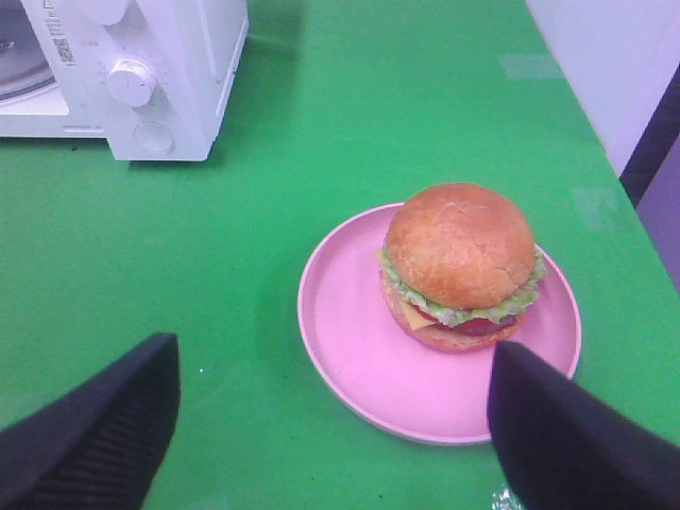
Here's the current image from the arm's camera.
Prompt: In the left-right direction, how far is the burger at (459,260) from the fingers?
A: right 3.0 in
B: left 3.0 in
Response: A

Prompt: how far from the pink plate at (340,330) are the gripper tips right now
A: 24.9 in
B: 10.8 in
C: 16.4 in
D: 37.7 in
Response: B

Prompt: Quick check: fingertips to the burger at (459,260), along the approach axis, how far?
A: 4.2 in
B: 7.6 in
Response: B

